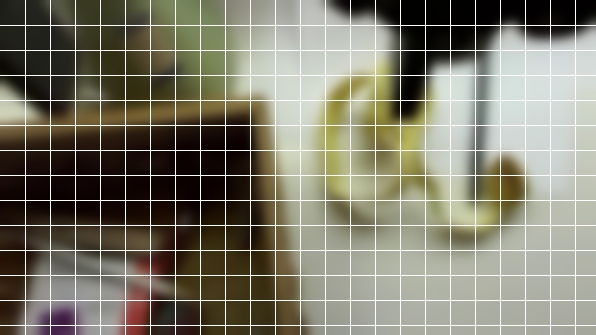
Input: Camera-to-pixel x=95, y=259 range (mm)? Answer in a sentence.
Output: I'd estimate 435 mm.
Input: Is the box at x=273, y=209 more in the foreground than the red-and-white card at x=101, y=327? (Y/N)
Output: Y.
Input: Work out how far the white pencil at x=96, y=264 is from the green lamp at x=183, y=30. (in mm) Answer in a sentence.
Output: My estimate is 180 mm.
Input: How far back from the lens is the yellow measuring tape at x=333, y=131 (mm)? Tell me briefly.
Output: Around 476 mm.
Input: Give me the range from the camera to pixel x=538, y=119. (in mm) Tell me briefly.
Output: Maybe 486 mm.
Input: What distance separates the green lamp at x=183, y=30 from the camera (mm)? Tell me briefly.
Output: Estimated at 422 mm.
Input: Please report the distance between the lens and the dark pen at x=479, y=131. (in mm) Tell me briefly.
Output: Close to 476 mm.
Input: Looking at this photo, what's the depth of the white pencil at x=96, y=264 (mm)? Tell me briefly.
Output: 433 mm.
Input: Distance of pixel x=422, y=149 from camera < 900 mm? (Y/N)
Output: Y.
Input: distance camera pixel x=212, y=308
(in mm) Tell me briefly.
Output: Roughly 434 mm from the viewpoint.
